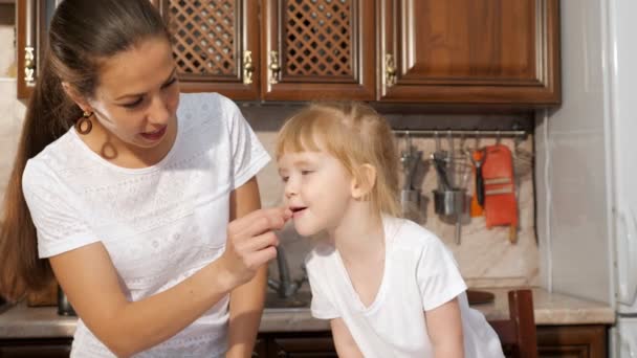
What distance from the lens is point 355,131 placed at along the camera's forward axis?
1.41 meters

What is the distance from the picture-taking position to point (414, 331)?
4.50 ft

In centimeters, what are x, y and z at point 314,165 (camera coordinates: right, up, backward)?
(-1, 2, -135)

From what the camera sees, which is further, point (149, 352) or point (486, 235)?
point (486, 235)

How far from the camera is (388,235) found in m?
1.43

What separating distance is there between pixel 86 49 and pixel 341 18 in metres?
1.43

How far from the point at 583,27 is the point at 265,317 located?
134cm

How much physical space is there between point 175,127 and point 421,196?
160cm

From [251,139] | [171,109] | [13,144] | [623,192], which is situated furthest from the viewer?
[13,144]

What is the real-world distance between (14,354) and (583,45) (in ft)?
6.27

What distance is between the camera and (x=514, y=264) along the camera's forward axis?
2.90 meters

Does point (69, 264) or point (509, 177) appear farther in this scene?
point (509, 177)

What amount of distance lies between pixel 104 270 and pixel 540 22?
6.01 feet

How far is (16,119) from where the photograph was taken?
272 cm

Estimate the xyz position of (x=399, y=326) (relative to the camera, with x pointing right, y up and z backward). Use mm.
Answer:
(142, -258, -1384)

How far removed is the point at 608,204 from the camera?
7.72ft

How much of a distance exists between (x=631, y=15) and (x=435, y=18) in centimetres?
59

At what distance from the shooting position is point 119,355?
125 cm

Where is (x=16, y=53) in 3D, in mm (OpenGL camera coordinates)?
(-992, 411, -2590)

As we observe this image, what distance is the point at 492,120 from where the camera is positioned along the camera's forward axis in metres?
2.92

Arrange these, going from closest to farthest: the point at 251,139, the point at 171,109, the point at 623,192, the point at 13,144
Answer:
the point at 171,109, the point at 251,139, the point at 623,192, the point at 13,144

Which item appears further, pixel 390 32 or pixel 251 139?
pixel 390 32

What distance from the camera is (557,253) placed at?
8.96 ft
